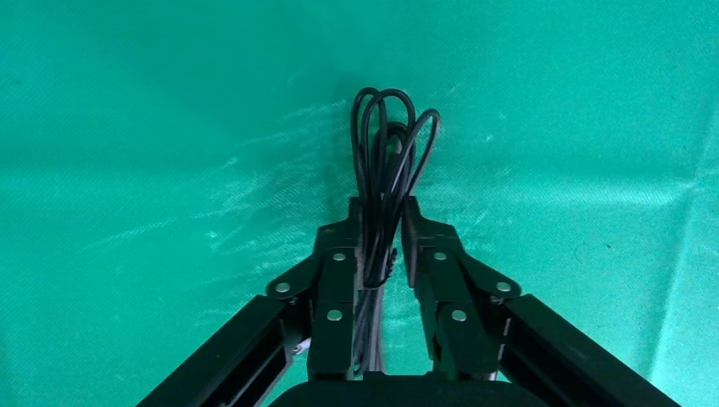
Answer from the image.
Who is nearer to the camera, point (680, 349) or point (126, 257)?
Point (126, 257), I think.

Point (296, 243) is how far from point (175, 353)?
Approximately 3.8 in.

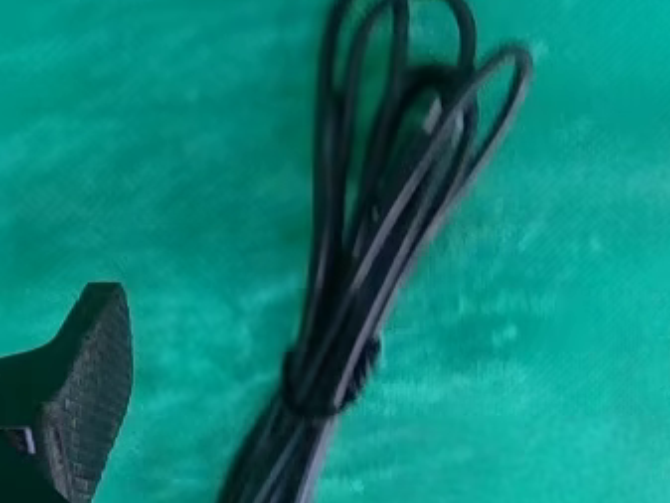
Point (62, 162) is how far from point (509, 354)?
Approximately 4.6 in.

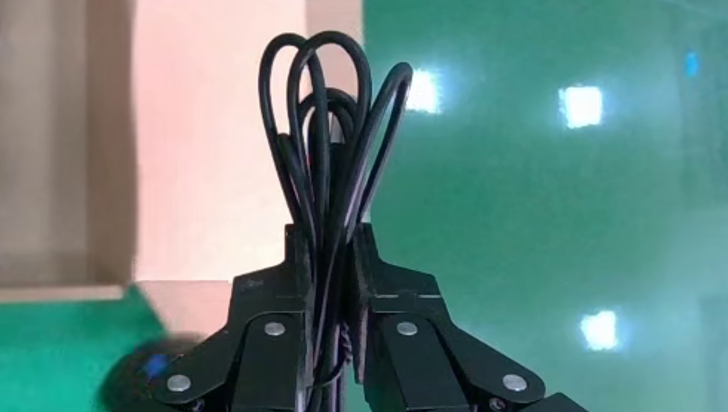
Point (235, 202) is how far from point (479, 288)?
Approximately 9.2 in.

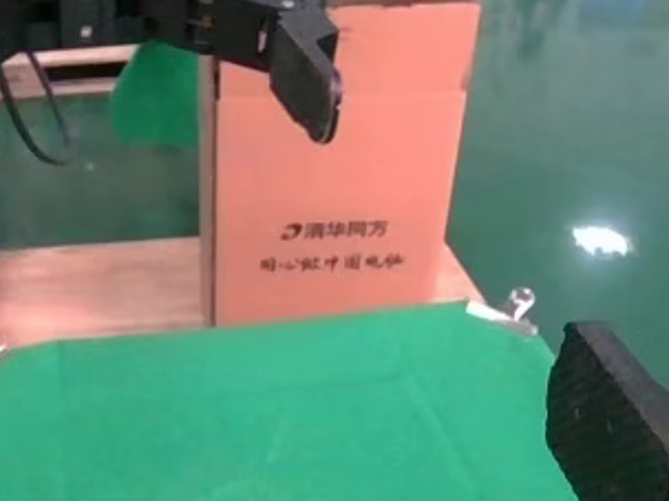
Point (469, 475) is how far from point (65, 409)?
Approximately 13.9 in.

